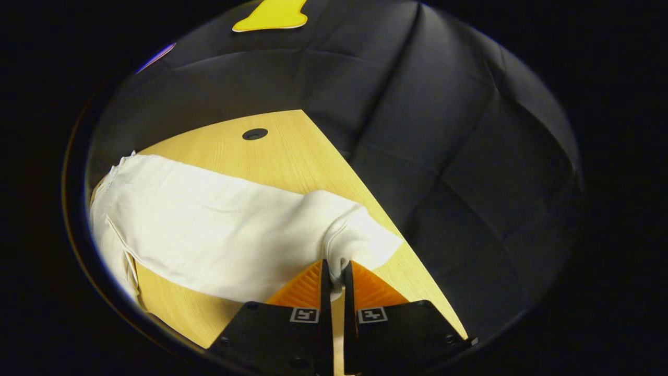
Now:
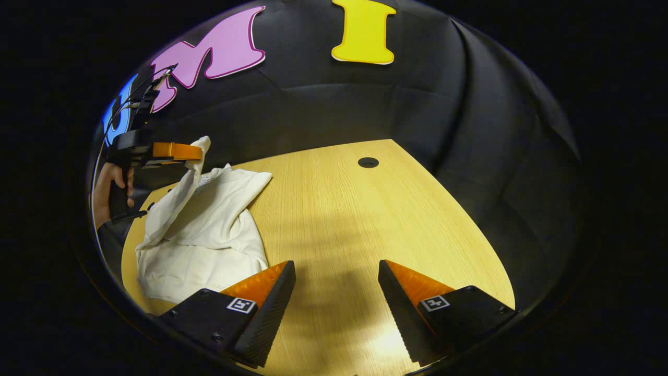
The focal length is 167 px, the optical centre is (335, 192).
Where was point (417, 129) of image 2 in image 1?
[334, 98]
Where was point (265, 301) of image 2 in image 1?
on the gripper
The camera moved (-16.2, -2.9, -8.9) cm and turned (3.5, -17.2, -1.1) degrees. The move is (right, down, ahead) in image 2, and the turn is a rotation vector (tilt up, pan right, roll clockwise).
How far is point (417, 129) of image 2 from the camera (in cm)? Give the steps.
Same point in image 1: (334, 98)
Lens distortion: too large to triangulate
Depth by eye ≈ 50.3 cm
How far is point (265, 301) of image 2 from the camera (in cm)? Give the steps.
Same point in image 1: it moves with the camera, so can't triangulate
Depth by eye ≈ 7.7 cm
